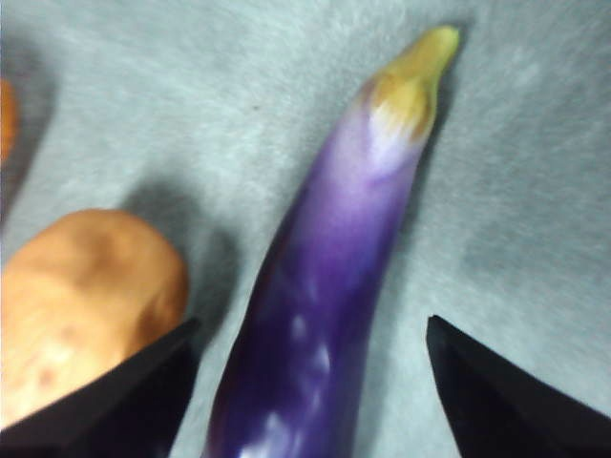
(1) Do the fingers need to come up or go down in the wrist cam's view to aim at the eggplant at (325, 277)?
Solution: up
